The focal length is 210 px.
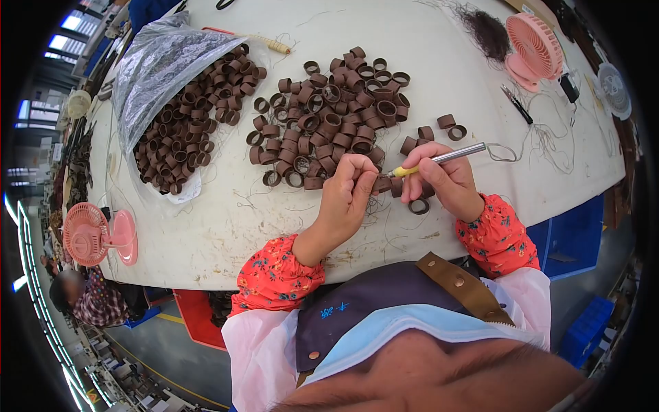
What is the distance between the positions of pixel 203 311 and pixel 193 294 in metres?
0.120

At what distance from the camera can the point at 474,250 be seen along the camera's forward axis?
0.849 feet

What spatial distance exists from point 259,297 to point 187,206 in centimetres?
27.9

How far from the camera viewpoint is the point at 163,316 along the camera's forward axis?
1.237 m

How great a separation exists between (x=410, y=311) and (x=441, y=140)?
0.318 m

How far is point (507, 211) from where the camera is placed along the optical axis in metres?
0.220

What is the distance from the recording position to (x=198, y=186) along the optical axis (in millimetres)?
389

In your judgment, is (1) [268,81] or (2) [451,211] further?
(1) [268,81]

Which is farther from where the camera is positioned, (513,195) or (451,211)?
(513,195)

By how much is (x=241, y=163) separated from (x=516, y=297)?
1.637 ft

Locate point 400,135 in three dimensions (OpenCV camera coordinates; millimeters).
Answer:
(126, -122, 319)

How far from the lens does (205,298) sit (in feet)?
3.384

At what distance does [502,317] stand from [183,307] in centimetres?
128.4

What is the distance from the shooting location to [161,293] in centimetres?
121.5

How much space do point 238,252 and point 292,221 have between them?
13.3 centimetres

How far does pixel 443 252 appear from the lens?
320 mm

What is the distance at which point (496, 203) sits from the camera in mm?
234

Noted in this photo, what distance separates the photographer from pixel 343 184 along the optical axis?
0.241 metres

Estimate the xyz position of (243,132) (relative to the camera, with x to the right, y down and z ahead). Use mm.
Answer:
(-163, -153, 377)

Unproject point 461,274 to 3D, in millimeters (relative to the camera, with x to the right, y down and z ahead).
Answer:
(150, 73, 188)
